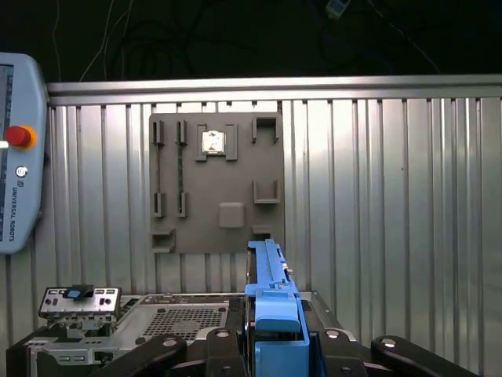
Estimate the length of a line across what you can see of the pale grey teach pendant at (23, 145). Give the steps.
Actual span ≈ 28.4 cm
Edges: (23, 54), (23, 247)
Span in the image = 247 - 54 = 193 px
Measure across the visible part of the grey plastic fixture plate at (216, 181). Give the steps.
Actual span ≈ 21.7 cm
Edges: (214, 113), (218, 253)
Span in the image = √((218 - 214)² + (253 - 113)²) = 140 px
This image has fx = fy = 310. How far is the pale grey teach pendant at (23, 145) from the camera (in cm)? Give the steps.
Distance = focal length × actual span / span in the image = 310 × 28.4 / 193 = 45.6 cm
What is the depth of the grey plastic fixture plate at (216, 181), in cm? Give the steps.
Distance = focal length × actual span / span in the image = 310 × 21.7 / 140 = 48.0 cm
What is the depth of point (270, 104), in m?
0.490
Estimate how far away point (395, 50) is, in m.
1.325
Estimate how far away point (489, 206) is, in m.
0.497
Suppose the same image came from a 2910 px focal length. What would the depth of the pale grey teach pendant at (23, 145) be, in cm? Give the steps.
Distance = focal length × actual span / span in the image = 2910 × 28.4 / 193 = 428.2 cm
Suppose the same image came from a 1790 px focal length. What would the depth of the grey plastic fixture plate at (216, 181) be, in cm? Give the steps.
Distance = focal length × actual span / span in the image = 1790 × 21.7 / 140 = 277.4 cm
